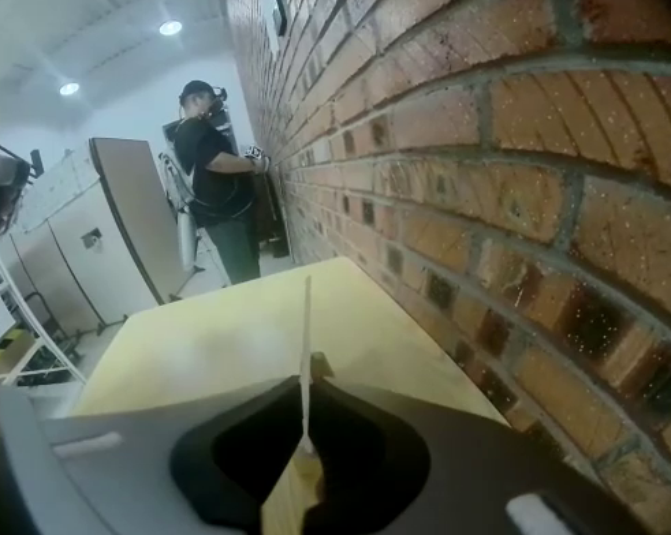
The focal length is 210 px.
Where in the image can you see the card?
(308, 330)

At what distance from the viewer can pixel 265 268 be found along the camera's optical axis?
89.29 inches

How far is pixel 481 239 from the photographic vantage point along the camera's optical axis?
16.4cm

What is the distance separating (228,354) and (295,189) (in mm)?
866

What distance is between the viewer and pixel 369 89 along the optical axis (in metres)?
0.226

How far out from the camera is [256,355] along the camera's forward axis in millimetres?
273

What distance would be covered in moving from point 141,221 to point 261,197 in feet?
4.686

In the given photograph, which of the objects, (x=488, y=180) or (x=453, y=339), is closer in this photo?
(x=488, y=180)

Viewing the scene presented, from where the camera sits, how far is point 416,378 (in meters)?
0.221

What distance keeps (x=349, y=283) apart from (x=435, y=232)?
0.750ft

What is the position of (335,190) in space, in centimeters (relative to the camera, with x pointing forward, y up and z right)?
(47.5, 18.2, 0.2)

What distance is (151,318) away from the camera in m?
0.366

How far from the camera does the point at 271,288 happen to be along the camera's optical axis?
0.435m

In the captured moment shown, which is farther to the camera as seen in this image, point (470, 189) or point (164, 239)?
point (164, 239)

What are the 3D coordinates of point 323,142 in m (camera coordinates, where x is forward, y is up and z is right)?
(0.443, 0.292, -0.023)

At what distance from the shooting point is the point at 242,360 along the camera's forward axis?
264 millimetres

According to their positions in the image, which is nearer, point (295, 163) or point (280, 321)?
point (280, 321)

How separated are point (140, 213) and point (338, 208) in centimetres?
225.4

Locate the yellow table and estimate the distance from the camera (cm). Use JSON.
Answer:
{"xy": [226, 344], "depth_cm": 29.3}
